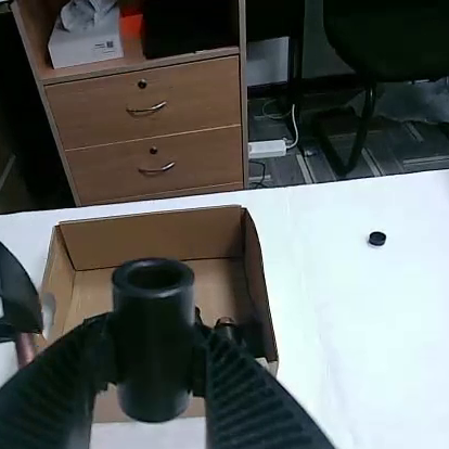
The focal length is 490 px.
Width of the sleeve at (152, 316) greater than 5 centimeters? No
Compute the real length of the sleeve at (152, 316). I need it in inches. 1.8 inches
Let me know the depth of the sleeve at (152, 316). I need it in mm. 124 millimeters
